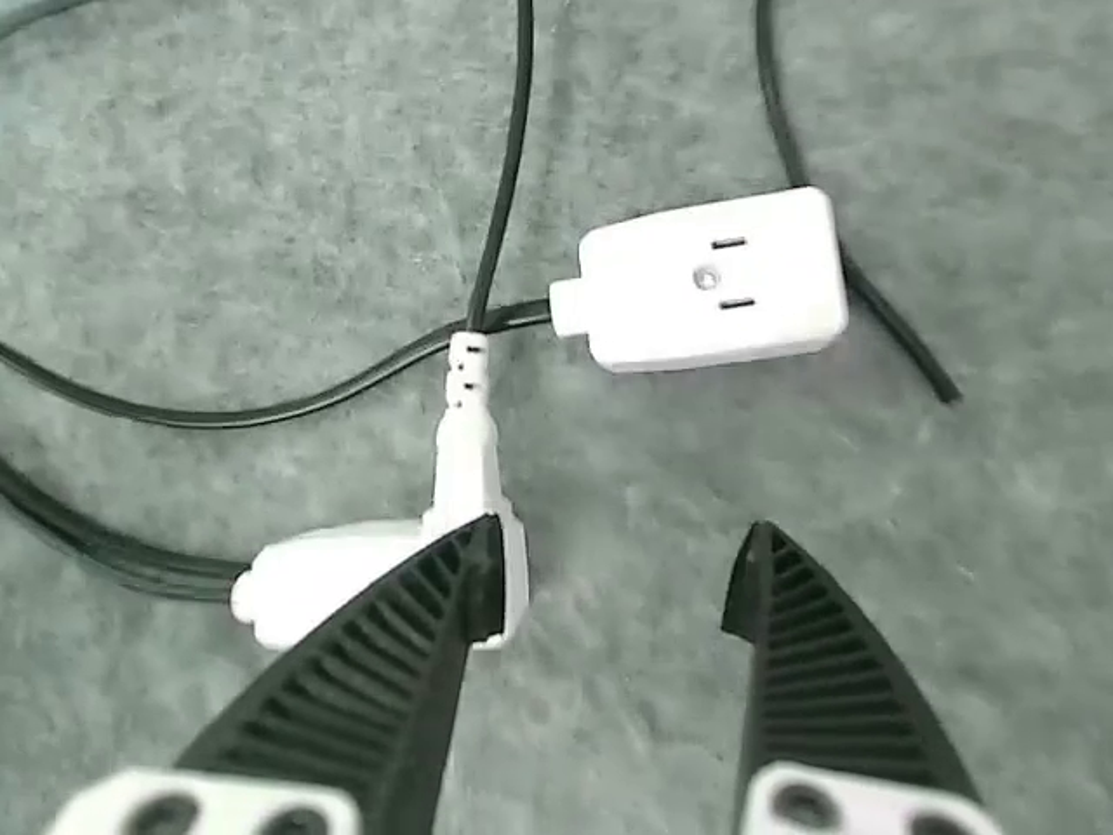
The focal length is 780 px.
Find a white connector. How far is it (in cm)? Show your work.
Pixel: (733, 279)
Opposite edges: (552, 307), (838, 265)
Size in pixels = √((838 - 552)² + (307 - 265)²) = 289 px
True size ≈ 5.7 cm
Distance from the camera = focal length · true size / size in pixels = 780 · 5.7 / 289 = 15.4 cm
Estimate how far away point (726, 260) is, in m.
0.154
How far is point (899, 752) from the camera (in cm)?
8.2
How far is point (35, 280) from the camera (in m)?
0.191
